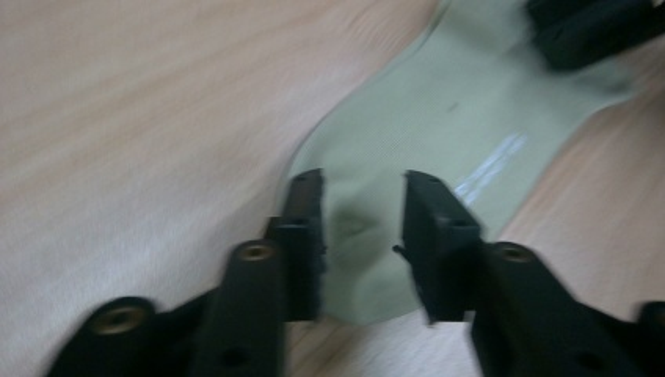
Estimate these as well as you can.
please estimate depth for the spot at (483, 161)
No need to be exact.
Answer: Roughly 0.15 m.
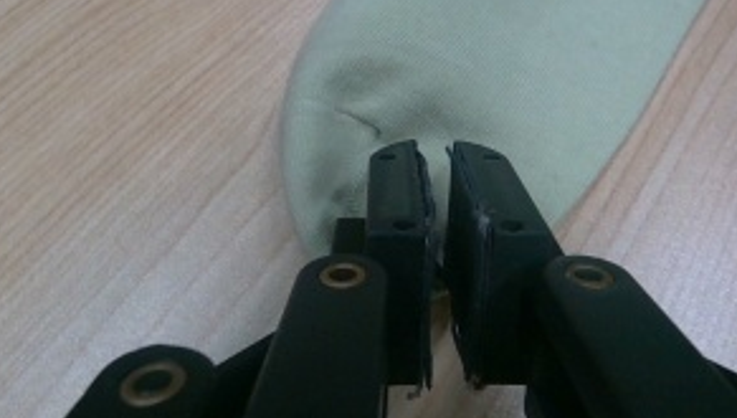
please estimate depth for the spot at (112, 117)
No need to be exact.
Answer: Roughly 0.12 m.
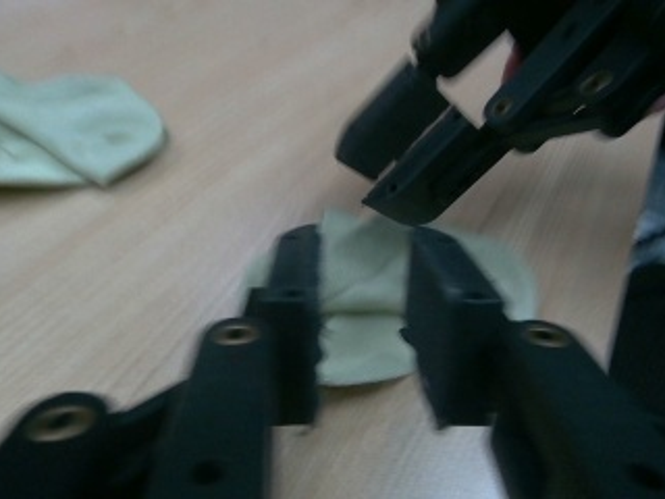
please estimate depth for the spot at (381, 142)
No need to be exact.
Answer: Roughly 0.16 m.
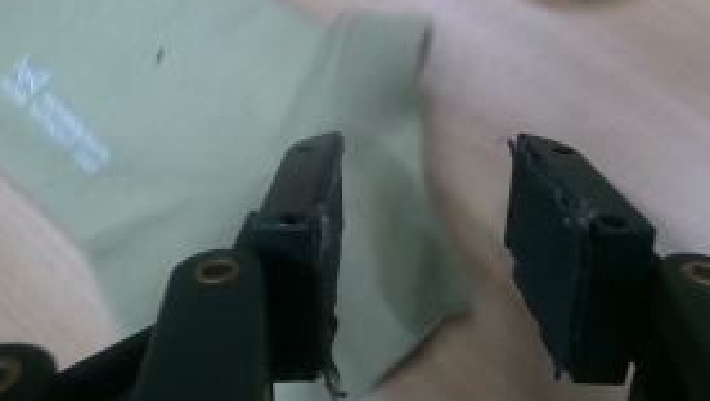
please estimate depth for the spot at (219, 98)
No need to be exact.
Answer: Roughly 0.14 m.
